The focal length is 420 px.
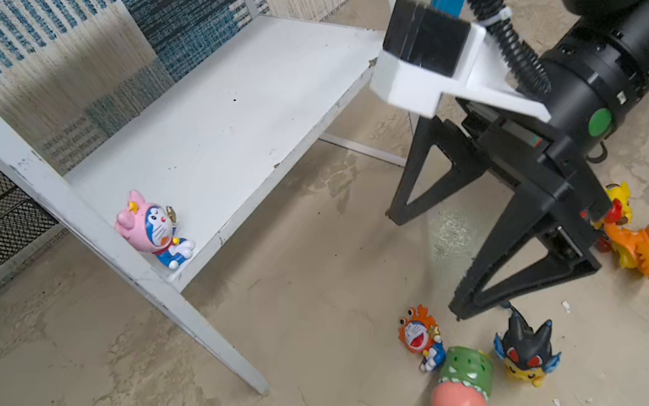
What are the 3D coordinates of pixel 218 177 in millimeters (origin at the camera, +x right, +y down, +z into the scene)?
(-79, -18, 336)

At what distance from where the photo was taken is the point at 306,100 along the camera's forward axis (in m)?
0.366

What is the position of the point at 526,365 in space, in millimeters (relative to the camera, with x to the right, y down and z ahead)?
(145, 109, 285)

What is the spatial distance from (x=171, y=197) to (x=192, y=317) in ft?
0.295

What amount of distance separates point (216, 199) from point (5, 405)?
1.214 ft

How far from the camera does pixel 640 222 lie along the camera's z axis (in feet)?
1.207

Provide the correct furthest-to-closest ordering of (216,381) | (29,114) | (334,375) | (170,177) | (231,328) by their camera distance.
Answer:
(29,114) → (231,328) → (216,381) → (334,375) → (170,177)

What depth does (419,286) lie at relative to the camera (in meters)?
0.406

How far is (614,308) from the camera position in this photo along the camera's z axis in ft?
1.082

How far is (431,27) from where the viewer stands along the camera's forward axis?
18.1cm

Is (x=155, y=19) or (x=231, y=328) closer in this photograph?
(x=231, y=328)

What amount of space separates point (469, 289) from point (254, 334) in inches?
10.92

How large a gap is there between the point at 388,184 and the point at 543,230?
1.029 ft

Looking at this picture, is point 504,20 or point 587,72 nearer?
point 504,20

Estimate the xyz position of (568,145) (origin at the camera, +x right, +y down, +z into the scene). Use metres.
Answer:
(0.118, -0.026, 0.191)

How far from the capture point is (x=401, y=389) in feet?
1.154

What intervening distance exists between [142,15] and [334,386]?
1.844ft

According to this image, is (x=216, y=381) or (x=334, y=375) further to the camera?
(x=216, y=381)

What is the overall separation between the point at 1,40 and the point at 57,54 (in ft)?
0.185

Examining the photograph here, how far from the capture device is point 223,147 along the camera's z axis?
1.176ft

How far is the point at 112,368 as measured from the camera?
46.9 cm

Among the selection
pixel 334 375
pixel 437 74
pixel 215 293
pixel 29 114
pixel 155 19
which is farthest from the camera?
pixel 155 19

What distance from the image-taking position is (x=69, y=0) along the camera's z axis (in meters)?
0.591
